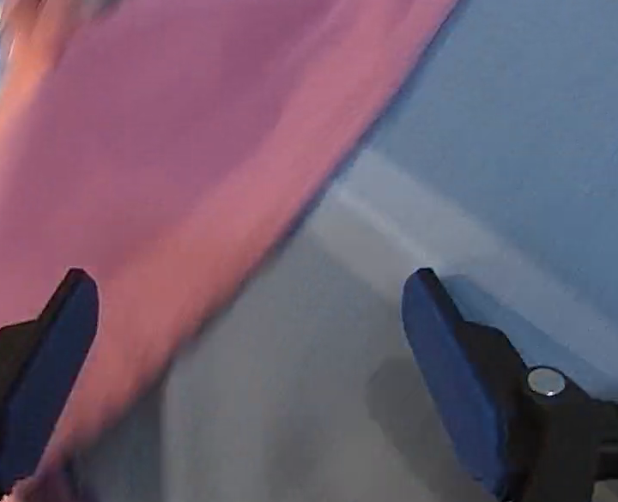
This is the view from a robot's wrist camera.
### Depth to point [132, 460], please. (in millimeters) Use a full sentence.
The distance between the lens and point [132, 460] is 198mm.

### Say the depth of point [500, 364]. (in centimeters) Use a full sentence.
Point [500, 364] lies at roughly 8.6cm from the camera.

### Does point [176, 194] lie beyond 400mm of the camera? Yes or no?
no

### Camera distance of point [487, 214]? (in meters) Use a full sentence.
Point [487, 214] appears at a camera distance of 0.111m.

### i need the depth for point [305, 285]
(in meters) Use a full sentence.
The depth of point [305, 285] is 0.143m.

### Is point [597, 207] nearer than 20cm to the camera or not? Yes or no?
yes

